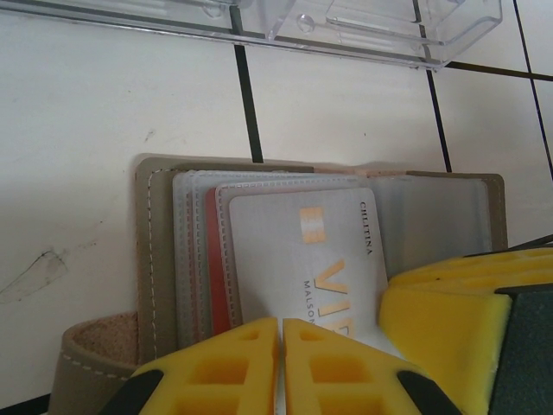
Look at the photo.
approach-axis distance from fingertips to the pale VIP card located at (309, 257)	1.9 centimeters
